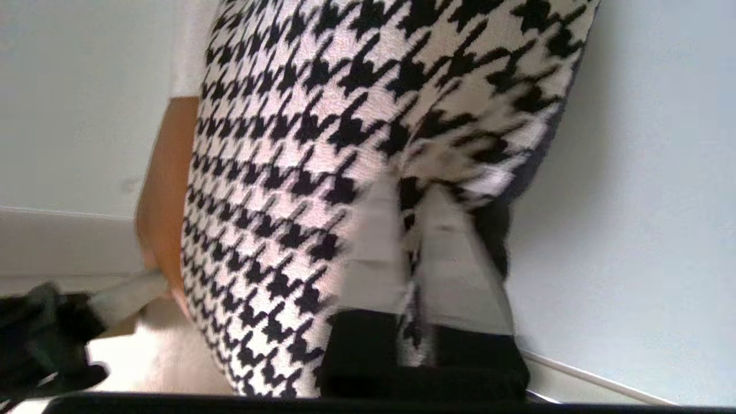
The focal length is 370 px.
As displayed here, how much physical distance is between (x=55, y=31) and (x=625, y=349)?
0.662m

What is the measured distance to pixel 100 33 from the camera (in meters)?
0.483

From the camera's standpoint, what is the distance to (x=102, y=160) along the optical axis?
1.679 feet

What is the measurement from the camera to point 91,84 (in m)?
0.485

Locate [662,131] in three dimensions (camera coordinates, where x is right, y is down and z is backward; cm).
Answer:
(17.0, -4.5, -21.3)

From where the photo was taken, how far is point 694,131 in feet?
0.673

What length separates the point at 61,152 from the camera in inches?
18.73

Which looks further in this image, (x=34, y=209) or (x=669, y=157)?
(x=34, y=209)

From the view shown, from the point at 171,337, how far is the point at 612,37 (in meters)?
0.746

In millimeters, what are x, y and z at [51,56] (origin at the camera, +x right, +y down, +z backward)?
(-394, -186, -450)

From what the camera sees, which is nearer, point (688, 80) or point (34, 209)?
point (688, 80)

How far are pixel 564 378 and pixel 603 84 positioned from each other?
0.629ft

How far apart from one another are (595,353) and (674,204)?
0.336ft

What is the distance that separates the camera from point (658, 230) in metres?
0.213

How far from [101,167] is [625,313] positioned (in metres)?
0.620

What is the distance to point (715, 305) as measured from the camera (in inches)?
7.85

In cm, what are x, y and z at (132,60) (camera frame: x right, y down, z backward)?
(-33.7, -20.8, -51.6)

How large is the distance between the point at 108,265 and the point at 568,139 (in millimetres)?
627

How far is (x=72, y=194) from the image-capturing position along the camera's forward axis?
49.6 cm

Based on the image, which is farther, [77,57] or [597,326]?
[77,57]

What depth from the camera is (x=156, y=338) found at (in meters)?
0.684
